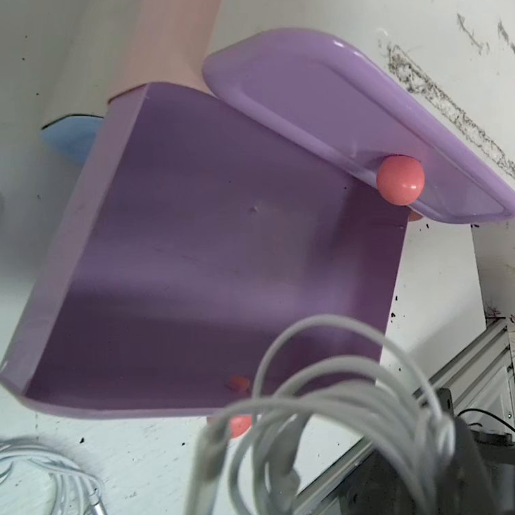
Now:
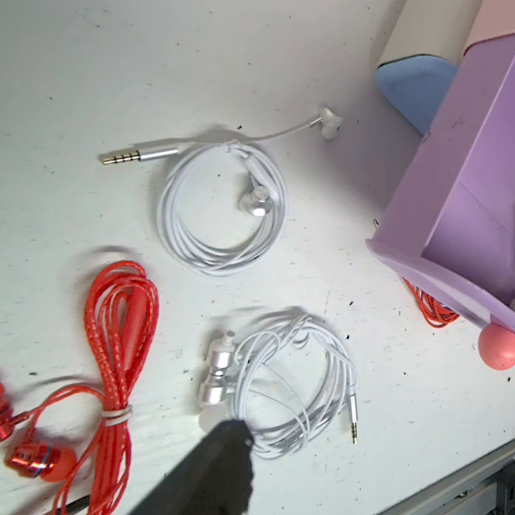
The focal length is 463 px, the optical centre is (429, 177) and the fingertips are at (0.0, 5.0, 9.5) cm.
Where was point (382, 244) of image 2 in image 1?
[3, 379]
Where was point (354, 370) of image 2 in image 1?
[96, 475]
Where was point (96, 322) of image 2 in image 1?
out of view
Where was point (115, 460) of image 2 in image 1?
out of view
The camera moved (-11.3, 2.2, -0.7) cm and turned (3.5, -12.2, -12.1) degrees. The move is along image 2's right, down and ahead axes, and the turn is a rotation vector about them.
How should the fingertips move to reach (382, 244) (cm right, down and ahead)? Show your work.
Same point in image 1: (3, 379)
Lens distortion: small
Corrected for the turn = (3, 379) rotated by (-3.5, 12.2, 12.1) degrees = (121, 306)
Parallax in x = 121 - 382 = -261 px
Pixels from centre = 121 - 429 = -308 px
Depth = (focal length * move right - pixels from centre * move ahead) / parallax = (463 * (-11.3) - (-308) * (-0.7)) / (-261) = (-5231.9 - 215.6) / (-261) = -5447.5 / (-261) = 20.9 cm
Right of the camera: about -2.2 cm
Down from the camera: about 2.8 cm
From the fingertips = (right, down, depth) - fingertips = (-2.2, 2.8, 20.9) - (0.0, 5.0, 9.5) = (-2.2, -2.2, 11.4) cm
Between the fingers? no
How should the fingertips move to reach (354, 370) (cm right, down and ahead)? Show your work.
Same point in image 1: (96, 475)
Lens distortion: small
Corrected for the turn = (96, 475) rotated by (-3.5, 12.2, 12.1) degrees = (169, 414)
Parallax in x = 169 - 354 = -185 px
Pixels from centre = 169 - 429 = -260 px
Depth = (focal length * move right - pixels from centre * move ahead) / parallax = (463 * (-11.3) - (-260) * (-0.7)) / (-185) = (-5231.9 - 182) / (-185) = -5413.9 / (-185) = 29.3 cm
Right of the camera: about -4.7 cm
Down from the camera: about 11.4 cm
From the fingertips = (right, down, depth) - fingertips = (-4.7, 11.4, 29.3) - (0.0, 5.0, 9.5) = (-4.7, 6.4, 19.8) cm
Between the fingers? no
